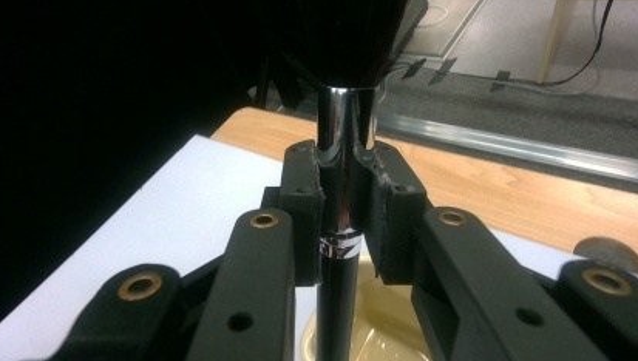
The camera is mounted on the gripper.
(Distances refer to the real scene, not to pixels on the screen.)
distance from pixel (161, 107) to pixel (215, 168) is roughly 67.2 cm
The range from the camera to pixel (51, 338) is 37.4 cm.
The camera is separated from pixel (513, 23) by 174.3 cm.
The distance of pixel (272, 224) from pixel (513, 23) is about 212.5 cm.
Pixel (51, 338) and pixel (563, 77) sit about 179.1 cm from each other.
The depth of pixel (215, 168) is 48.9 cm.
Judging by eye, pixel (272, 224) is 7.2 cm from the camera.
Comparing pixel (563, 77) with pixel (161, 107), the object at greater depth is pixel (563, 77).
